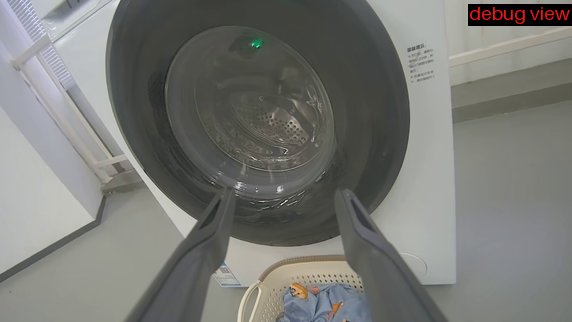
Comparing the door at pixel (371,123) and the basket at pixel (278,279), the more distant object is the basket.
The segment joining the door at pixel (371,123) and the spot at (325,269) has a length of 35.1 centimeters.
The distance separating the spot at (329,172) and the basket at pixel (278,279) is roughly 29.2 centimeters.
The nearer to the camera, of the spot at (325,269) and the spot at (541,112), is the spot at (325,269).
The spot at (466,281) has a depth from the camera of 52.1 centimeters.
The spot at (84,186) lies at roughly 137.1 centimeters from the camera.
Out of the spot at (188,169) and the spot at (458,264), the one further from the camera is the spot at (458,264).
